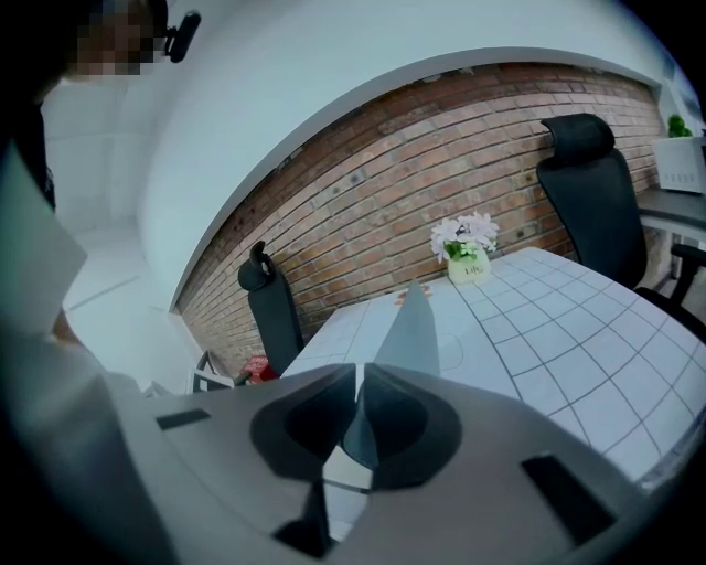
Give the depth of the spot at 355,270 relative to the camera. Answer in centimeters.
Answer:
69.8
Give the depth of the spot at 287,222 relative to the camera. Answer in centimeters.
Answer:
71.5
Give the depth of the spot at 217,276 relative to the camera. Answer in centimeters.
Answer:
103.7
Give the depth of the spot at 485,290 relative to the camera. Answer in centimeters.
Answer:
35.6
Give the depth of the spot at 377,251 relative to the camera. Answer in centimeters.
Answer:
64.4
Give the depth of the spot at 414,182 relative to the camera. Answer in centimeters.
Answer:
52.1
